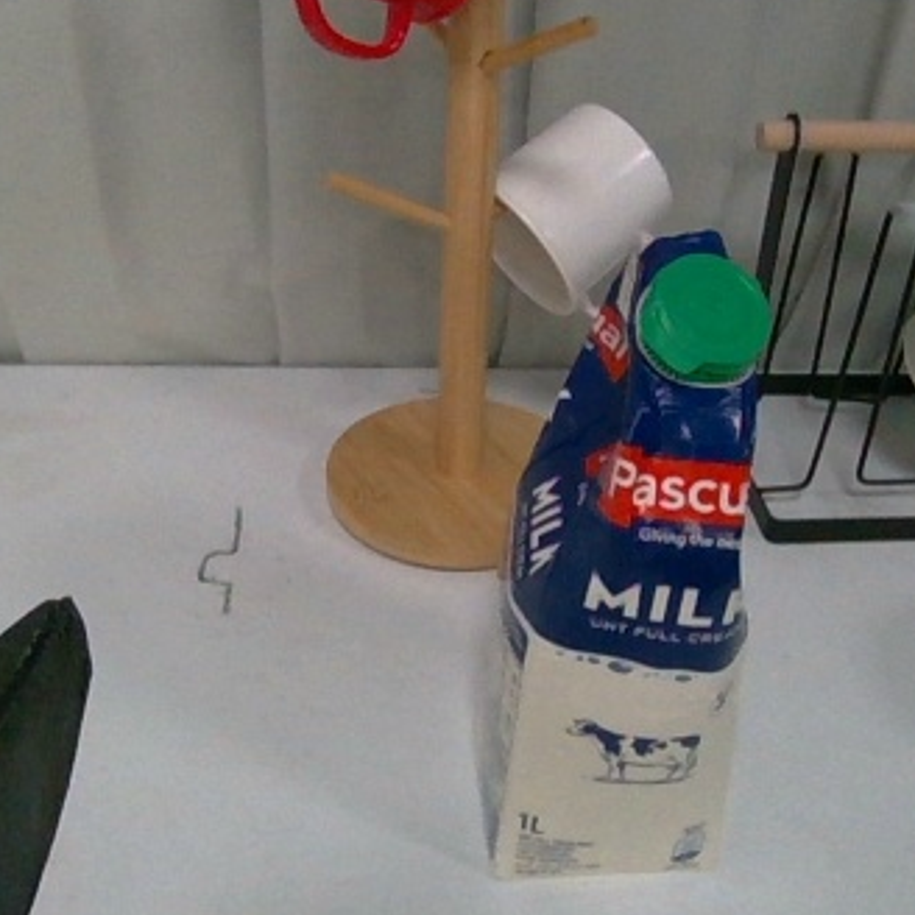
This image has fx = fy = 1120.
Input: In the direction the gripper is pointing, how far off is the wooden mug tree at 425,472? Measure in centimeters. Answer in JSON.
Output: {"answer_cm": 35.6}
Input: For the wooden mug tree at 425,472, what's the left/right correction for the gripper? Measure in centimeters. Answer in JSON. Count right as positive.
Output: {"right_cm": -0.6}
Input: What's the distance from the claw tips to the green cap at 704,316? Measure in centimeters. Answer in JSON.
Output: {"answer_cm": 17.7}
